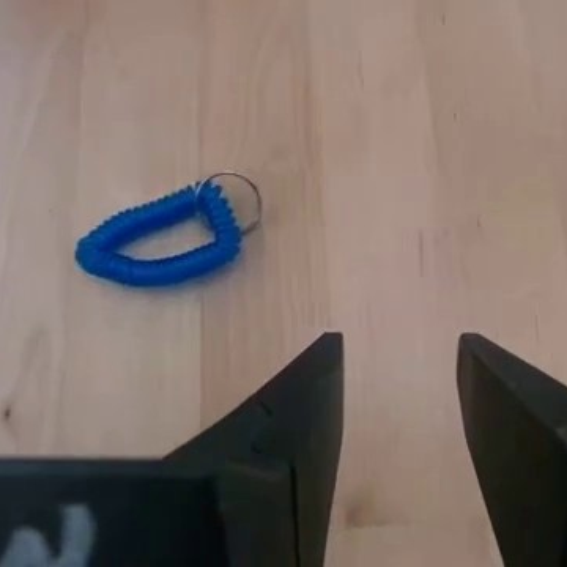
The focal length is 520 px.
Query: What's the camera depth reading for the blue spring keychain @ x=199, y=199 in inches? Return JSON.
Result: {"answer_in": 7.3}
